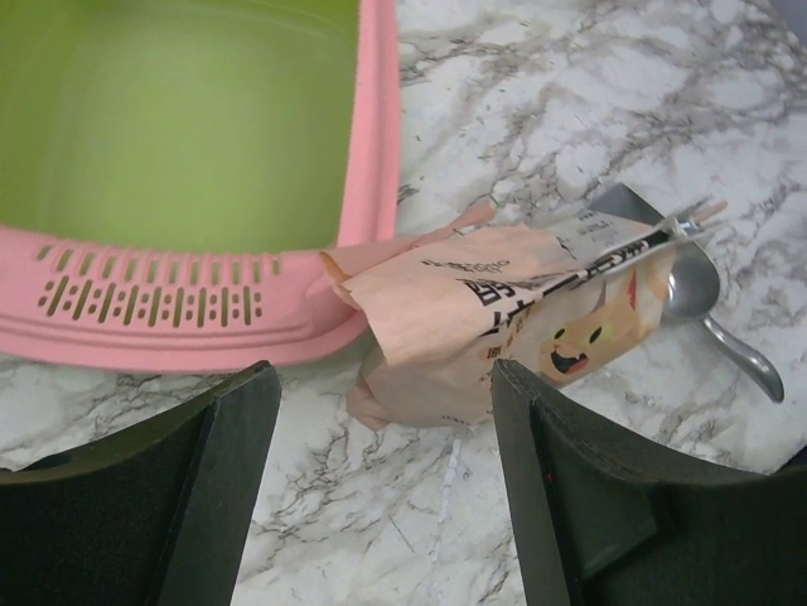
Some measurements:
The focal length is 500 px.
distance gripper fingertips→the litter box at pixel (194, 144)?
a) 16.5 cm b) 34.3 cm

b

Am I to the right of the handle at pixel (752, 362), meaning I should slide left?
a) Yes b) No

b

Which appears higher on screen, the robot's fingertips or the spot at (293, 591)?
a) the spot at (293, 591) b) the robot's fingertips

b

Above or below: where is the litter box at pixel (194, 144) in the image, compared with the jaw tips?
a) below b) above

b

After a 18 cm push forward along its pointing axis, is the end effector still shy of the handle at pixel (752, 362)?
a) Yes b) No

b

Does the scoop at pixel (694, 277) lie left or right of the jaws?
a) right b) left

a

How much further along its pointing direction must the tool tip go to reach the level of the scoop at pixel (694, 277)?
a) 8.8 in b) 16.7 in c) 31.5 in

a

